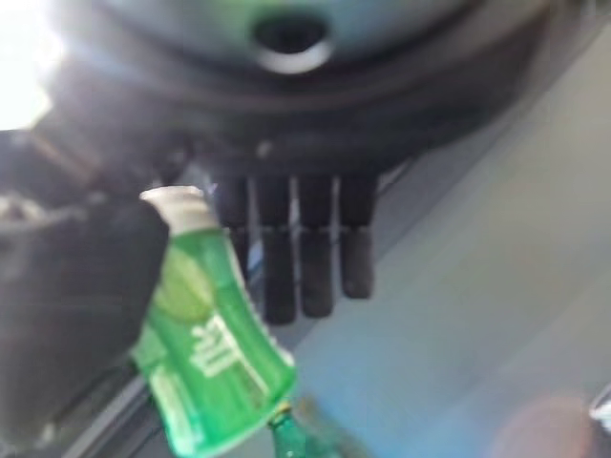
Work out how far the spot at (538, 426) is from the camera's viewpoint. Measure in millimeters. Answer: Approx. 250 millimeters
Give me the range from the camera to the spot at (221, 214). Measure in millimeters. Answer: Approx. 109 millimeters
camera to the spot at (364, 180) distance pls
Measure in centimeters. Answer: Approx. 10.0 centimeters
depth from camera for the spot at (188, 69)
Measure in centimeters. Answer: Approx. 4.7 centimeters
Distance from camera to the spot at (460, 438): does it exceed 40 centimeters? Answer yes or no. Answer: No
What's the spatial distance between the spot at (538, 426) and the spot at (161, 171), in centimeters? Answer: Approx. 34.9 centimeters
